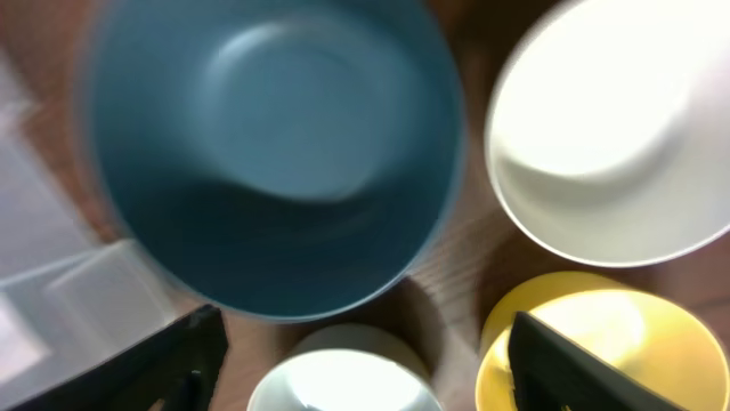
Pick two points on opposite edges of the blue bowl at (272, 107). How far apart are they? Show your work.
Actual span ~ 17.0 cm
Edge pixels: (94, 160), (462, 160)
Apparent span = 462 - 94 = 368 px
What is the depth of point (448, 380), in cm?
24.6
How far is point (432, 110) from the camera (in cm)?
18.7
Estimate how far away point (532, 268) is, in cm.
21.9
